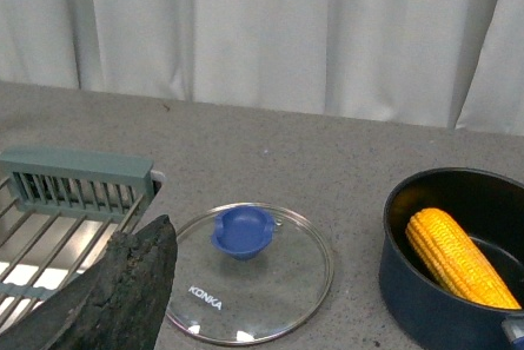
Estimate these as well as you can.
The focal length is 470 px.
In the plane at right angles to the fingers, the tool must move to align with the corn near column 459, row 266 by 0.107 meters right and 0.225 meters down.
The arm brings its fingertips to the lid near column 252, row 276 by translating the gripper 0.079 meters left, 0.267 meters down and 0.251 meters forward.
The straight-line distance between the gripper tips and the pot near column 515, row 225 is 0.410 meters.
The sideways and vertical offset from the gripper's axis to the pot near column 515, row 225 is 0.180 meters right and 0.233 meters down.
